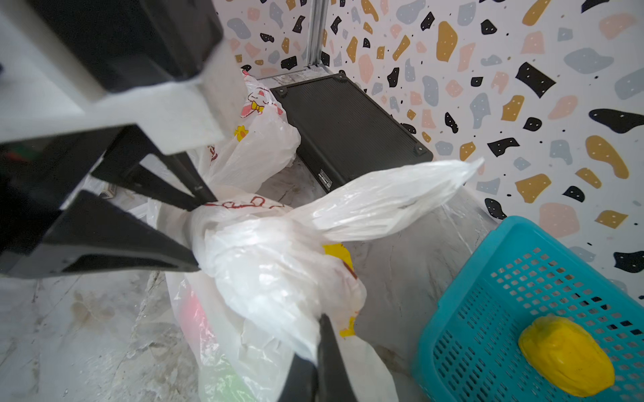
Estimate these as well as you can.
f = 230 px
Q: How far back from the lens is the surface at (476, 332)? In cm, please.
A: Its depth is about 31.2 cm.
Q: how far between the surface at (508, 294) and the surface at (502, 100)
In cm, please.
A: About 29.6 cm apart.
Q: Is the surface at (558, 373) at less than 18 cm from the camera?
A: No
